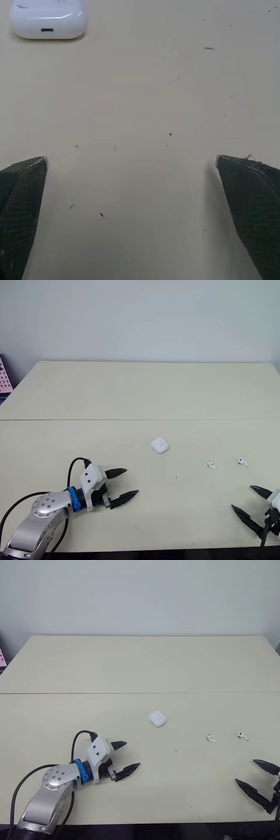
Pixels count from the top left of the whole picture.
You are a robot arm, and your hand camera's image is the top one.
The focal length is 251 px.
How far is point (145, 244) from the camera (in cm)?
9.3
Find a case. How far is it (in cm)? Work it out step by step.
Position in the image: (48, 16)
Edges: (9, 16), (86, 16)
Apparent span = 86 - 9 = 77 px
True span ≈ 4.8 cm
Distance = focal length × true span / apparent span = 251 × 4.8 / 77 = 15.6 cm
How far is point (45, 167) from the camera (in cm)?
9.2
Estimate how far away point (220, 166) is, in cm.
9.4
